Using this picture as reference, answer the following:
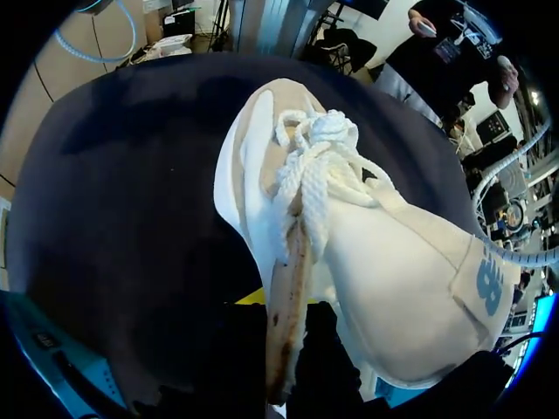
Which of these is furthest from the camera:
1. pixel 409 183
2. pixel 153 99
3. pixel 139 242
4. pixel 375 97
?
pixel 375 97

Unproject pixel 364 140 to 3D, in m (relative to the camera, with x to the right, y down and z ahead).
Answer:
(0.164, -0.139, 0.302)

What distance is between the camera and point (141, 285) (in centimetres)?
16.4

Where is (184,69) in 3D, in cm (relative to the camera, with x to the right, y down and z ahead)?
(-20.4, -31.7, 27.3)

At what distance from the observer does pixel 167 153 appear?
216 millimetres

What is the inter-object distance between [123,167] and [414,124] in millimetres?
697

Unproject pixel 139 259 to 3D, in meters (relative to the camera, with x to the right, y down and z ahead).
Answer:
(-0.167, 0.055, 0.172)

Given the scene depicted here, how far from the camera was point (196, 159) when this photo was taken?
0.730 ft

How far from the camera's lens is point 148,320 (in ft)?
0.501

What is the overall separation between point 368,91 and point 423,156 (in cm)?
22.8

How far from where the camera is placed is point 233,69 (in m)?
0.293

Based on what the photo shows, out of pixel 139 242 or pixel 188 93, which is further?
pixel 188 93

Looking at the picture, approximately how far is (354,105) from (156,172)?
0.400 m

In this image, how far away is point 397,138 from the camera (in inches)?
13.29

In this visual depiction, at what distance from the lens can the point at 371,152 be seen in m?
0.296

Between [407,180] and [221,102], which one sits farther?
[407,180]

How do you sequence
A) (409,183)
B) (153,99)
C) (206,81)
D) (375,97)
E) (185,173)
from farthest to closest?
(375,97) > (409,183) > (206,81) > (153,99) > (185,173)

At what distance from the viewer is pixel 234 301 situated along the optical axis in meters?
0.185

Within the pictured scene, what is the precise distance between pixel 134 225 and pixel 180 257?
0.257 ft

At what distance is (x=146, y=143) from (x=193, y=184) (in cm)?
11.7

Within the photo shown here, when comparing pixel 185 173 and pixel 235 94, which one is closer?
pixel 185 173

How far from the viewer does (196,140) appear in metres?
0.230

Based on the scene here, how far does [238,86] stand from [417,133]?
1.586 feet
